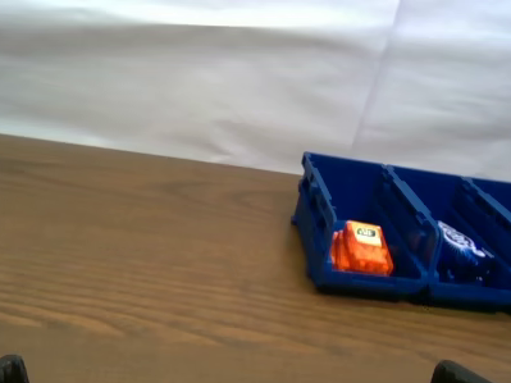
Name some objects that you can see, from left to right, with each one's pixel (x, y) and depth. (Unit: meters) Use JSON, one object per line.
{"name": "blue plastic bin", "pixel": [333, 191], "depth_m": 0.496}
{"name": "orange snack package", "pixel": [359, 246], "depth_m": 0.390}
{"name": "dark blue package", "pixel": [461, 260], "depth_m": 0.402}

